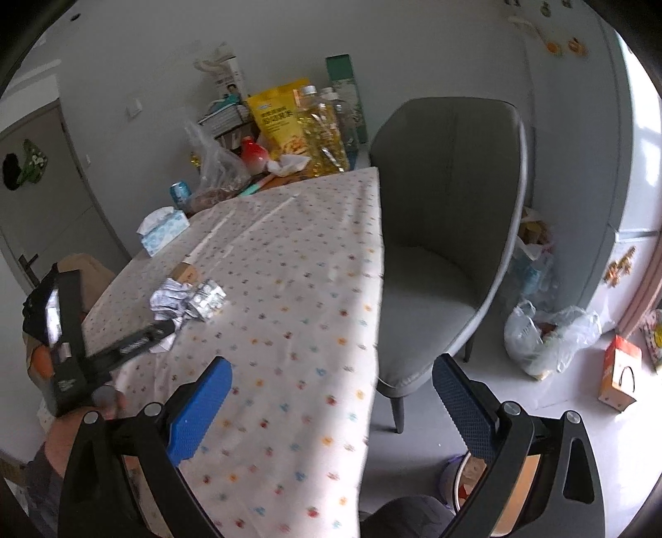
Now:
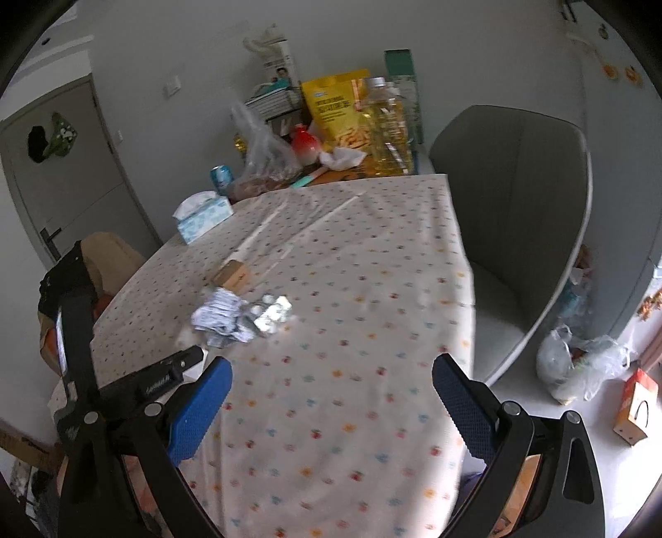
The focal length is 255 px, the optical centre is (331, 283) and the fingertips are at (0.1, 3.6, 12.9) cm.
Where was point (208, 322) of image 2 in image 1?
[163, 303]
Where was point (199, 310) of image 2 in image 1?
[155, 294]
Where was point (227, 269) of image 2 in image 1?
[178, 268]
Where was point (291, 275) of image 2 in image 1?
[229, 269]
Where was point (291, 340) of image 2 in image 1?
[223, 320]
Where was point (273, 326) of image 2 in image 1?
[211, 312]
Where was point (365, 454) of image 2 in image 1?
[271, 404]
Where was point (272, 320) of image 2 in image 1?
[210, 307]
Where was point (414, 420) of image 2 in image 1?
[313, 374]
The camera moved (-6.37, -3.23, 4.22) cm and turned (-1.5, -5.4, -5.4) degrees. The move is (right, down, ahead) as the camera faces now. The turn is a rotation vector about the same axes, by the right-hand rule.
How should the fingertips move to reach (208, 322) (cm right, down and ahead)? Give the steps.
Match in image 1: (163, 303)
Lens distortion: too large to triangulate
Depth by eye ≈ 22.8 cm
Right of the camera ≈ -12.1 cm
Down from the camera ≈ 3.8 cm
From the fingertips = (right, down, depth) - fingertips = (-12.1, 3.8, 22.8) - (0.1, 3.6, 12.9) = (-12.2, 0.2, 9.9) cm
Is that point where the fingertips would close? no
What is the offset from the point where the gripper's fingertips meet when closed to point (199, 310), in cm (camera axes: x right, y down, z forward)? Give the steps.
Match in image 1: (155, 294)
Lens distortion: too large to triangulate
Depth by eye ≈ 22.0 cm
Right of the camera ≈ -12.6 cm
Down from the camera ≈ 2.6 cm
From the fingertips = (right, down, depth) - fingertips = (-12.6, 2.6, 22.0) - (0.1, 3.6, 12.9) = (-12.7, -1.0, 9.1) cm
Is that point where the fingertips would close? no
